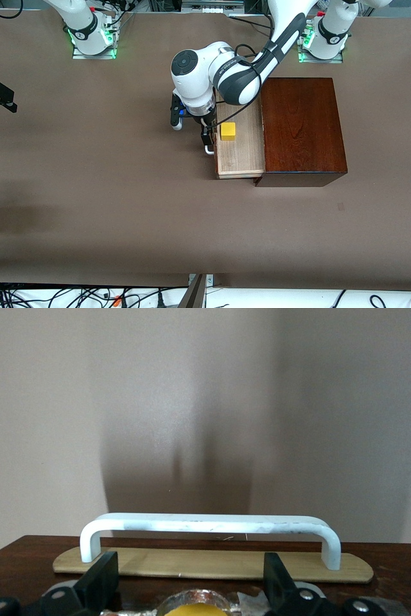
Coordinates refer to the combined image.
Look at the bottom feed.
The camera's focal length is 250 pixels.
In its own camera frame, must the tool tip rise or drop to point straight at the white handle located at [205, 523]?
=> Up
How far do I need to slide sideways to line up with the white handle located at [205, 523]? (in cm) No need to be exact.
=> 1 cm to the right
